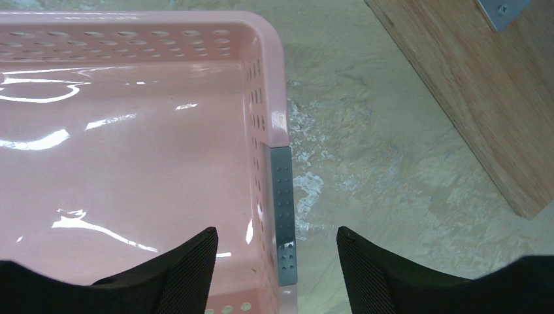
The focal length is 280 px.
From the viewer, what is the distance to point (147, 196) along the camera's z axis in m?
0.217

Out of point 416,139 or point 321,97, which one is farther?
point 416,139

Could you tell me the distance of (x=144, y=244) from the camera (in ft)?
0.730

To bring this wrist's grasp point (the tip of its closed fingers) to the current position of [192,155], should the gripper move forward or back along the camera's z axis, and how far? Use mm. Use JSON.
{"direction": "forward", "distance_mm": 72}

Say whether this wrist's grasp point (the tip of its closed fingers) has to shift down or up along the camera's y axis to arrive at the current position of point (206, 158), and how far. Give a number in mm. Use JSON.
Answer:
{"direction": "up", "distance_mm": 38}

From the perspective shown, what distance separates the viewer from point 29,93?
0.624ft

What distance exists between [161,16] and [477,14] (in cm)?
24.1

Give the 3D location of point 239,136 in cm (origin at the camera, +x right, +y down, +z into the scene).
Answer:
(-3.3, -1.9, 22.2)

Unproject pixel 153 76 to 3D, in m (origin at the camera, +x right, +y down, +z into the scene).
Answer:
(-0.092, -0.060, 0.202)

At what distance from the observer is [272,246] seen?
16.6 cm

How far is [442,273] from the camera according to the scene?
0.260 feet

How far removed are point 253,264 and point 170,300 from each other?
17.0cm

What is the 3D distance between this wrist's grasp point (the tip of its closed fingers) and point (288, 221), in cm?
0.8

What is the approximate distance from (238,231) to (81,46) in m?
0.163

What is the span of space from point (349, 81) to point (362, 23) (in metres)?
0.045

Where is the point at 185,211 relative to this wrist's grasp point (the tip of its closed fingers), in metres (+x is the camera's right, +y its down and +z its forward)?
(-0.074, 0.004, 0.078)

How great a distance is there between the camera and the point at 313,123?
0.759 feet

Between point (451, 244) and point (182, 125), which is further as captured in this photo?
point (451, 244)

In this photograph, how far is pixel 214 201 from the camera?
227 millimetres

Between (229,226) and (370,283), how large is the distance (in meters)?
0.158

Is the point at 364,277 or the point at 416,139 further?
the point at 416,139

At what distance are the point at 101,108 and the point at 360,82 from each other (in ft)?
0.646

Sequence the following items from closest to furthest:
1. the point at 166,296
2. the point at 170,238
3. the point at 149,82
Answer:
the point at 166,296 → the point at 149,82 → the point at 170,238

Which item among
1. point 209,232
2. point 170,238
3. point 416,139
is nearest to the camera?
point 209,232

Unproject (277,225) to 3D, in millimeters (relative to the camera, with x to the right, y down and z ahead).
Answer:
(-2, 34, 150)

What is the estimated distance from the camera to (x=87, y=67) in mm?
193

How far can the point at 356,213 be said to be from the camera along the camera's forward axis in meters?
0.253
